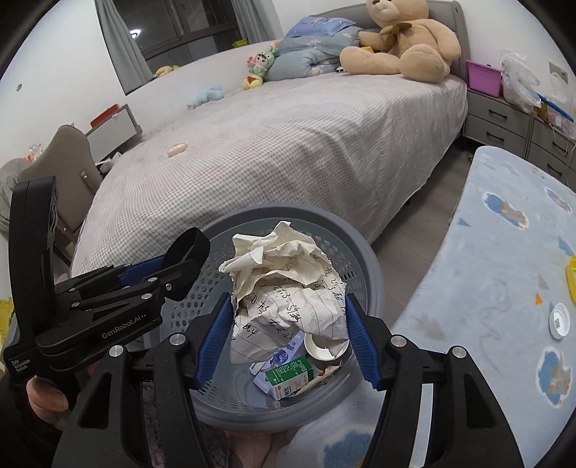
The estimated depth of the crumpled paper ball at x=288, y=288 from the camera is 108 millimetres.
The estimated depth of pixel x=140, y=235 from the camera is 270 millimetres.
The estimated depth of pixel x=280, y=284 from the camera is 111 millimetres.
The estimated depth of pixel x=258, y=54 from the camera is 1156 millimetres.
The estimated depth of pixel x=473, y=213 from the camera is 213 millimetres.
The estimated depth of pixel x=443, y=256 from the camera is 190 millimetres.
